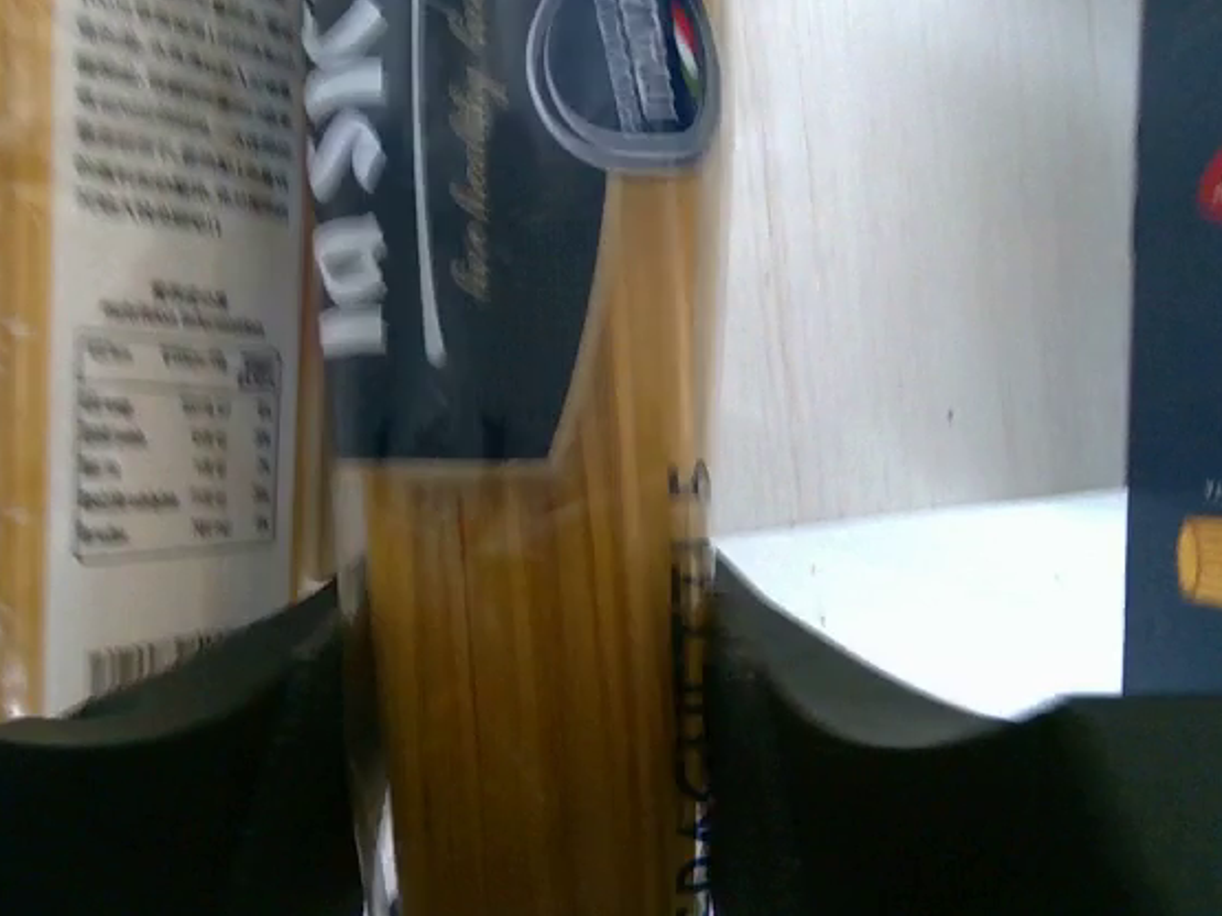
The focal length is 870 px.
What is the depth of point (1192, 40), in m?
0.150
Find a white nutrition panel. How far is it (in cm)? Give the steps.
Pixel: (117, 300)
Endpoints: (51, 307), (299, 309)
Apparent span = sqrt((299 - 51)**2 + (309 - 307)**2) = 248 px
True span ~ 3.5 cm
Distance = focal length * true span / apparent span = 870 * 3.5 / 248 = 12.3 cm
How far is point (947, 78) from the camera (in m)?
0.169
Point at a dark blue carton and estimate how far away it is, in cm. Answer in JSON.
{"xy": [1212, 344], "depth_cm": 14.3}
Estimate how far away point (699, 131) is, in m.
0.097
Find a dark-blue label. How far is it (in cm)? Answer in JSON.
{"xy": [522, 454], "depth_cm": 9.4}
